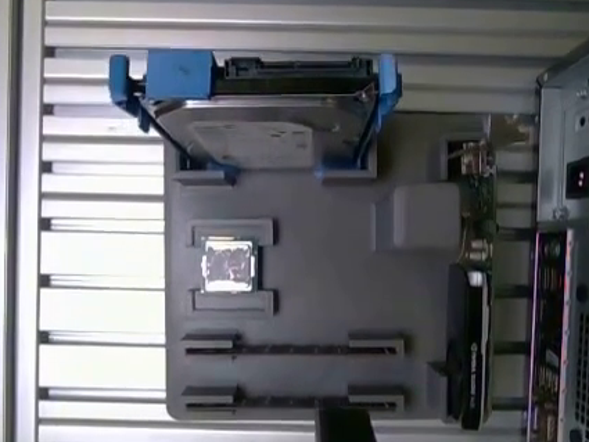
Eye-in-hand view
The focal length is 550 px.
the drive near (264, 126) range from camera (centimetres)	25.9
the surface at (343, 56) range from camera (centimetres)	38.2
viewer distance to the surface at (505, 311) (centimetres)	37.2
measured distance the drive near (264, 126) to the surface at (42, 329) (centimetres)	23.2
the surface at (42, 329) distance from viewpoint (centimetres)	37.7
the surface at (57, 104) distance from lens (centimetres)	38.5
